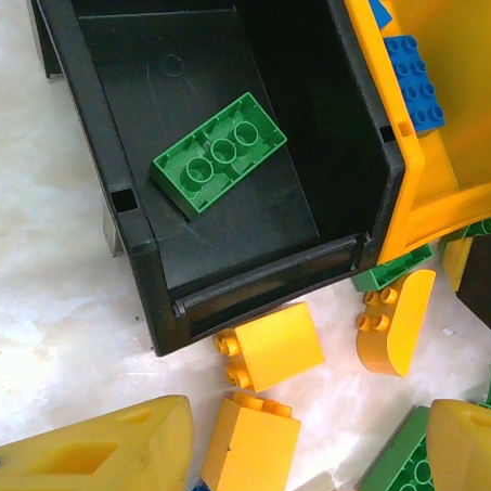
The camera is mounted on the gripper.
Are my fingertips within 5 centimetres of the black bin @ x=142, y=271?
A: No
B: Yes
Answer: A
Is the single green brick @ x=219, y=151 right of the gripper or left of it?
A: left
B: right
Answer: A
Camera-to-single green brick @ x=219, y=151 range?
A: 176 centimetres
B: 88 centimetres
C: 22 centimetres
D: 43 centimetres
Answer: C
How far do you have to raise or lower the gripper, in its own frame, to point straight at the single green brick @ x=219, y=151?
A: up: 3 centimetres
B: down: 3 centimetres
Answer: A
